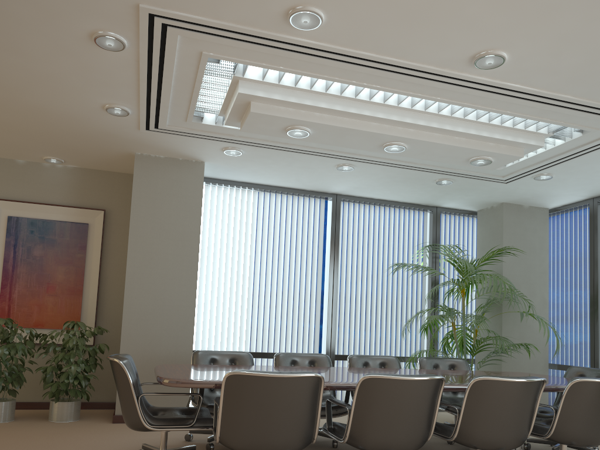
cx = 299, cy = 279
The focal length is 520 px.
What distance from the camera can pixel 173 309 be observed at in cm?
592

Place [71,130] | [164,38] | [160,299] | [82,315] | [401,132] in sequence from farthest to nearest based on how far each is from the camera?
[82,315] → [160,299] → [71,130] → [401,132] → [164,38]

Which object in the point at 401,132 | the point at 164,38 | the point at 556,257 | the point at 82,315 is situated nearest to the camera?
the point at 164,38

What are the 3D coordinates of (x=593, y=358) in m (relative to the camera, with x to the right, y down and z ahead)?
(3.82, 1.03, 6.73)

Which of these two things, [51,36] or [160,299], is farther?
[160,299]

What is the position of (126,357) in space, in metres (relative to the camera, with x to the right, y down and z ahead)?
(-1.38, 0.61, 4.11)

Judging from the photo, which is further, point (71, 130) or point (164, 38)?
point (71, 130)

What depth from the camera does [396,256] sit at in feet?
25.1

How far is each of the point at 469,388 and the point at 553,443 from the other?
223 cm

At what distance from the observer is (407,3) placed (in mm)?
3008

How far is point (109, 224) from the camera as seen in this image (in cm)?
667

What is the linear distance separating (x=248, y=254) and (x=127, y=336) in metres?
2.01

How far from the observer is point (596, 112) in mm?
4305

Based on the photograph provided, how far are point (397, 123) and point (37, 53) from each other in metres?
2.88

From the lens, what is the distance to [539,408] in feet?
17.4

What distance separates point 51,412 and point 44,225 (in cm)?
231

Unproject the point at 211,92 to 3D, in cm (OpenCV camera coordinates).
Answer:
(-75, -160, 439)

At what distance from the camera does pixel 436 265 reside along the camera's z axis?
7717 mm

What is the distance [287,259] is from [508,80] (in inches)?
154

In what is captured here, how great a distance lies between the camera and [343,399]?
23.7 feet

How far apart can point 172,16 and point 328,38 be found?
3.29ft

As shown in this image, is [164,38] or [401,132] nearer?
[164,38]

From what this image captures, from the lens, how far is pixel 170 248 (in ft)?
19.5
